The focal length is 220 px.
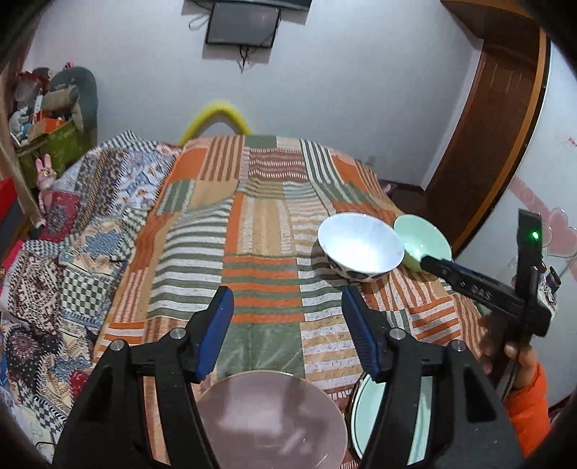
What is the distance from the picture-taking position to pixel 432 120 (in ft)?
5.240

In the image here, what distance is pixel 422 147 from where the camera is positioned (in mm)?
1803

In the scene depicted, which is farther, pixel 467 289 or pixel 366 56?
pixel 366 56

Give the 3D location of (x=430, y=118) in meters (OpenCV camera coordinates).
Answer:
(1.338, -1.083, 1.576)

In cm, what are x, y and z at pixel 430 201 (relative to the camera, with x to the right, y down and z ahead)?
(153.0, -34.7, 204.7)

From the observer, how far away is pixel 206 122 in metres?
1.239

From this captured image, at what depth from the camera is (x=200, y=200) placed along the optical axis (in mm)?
510

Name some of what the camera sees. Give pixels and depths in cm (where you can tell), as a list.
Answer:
- patterned bed cover [72, 231]
- pink plate [270, 417]: 17.8 cm
- wooden door [486, 144]
- mint green plate [426, 407]
- striped patchwork cloth [259, 231]: 38.8 cm

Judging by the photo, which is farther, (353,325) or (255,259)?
(255,259)

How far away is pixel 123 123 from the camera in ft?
3.406

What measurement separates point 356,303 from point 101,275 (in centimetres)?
55.9

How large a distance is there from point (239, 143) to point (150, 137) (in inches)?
38.32

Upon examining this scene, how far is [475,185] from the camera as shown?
1.444 meters

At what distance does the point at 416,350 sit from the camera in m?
0.064

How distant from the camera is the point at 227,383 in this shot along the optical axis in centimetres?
18.3

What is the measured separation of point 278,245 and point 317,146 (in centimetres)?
53.1

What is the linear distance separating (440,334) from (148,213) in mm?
691
